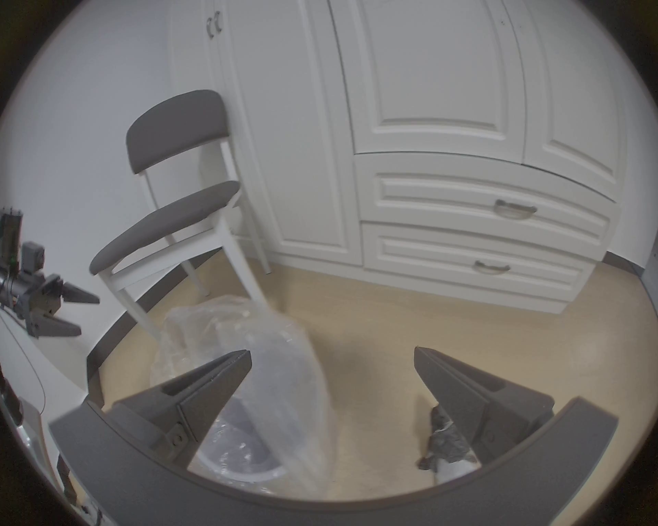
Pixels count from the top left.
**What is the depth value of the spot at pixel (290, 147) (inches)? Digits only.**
17.9

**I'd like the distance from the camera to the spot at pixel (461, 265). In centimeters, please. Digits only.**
44.3

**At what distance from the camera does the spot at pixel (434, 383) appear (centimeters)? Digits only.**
6.9

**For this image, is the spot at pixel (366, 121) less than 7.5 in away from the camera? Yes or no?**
No.

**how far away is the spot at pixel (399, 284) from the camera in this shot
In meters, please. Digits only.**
0.601

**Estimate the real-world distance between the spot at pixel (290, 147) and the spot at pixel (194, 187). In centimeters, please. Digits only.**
62.6

